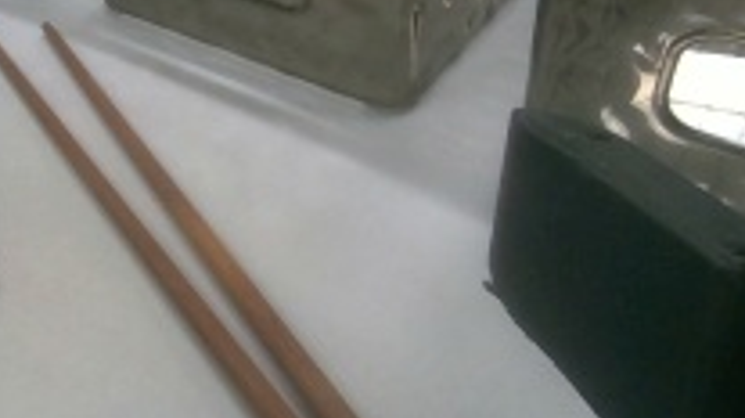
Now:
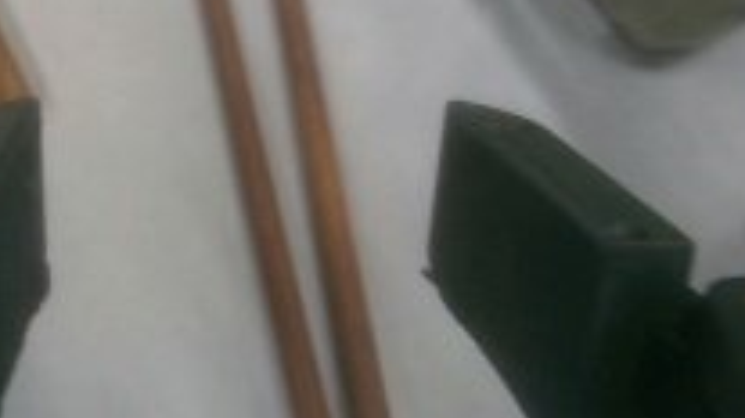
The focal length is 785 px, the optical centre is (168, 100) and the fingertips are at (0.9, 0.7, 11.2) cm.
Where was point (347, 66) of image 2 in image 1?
[203, 187]
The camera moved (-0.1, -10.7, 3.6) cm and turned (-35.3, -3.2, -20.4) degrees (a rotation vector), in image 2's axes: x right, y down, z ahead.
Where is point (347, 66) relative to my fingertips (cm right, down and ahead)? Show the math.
Same point in image 1: (203, 187)
Lens distortion: small
With the camera's turn undone = (203, 187) rotated by (35.3, 3.2, 20.4) degrees = (314, -306)
Shift in y = -306 - 66 = -372 px
Pixels from centre = -306 - 100 = -406 px
Depth = (focal length × move down - pixels from centre × move ahead) / shift = (785 × (-10.7) - (-406) × 3.6) / (-372) = (-8399.5 - (-1461.6)) / (-372) = -6937.9 / (-372) = 18.7 cm
Right of the camera = (x - centre x) × depth / focal length = (347 - 168) × 18.7 / 785 = 4.3 cm
Down from the camera = (y - centre y) × depth / focal length = (66 - 100) × 18.7 / 785 = -0.8 cm
Offset = (right, down, depth) - fingertips = (4.3, -0.8, 18.7) - (0.9, 0.7, 11.2) = (3.4, -1.5, 7.5) cm
Would closing now pinch that exact spot? no
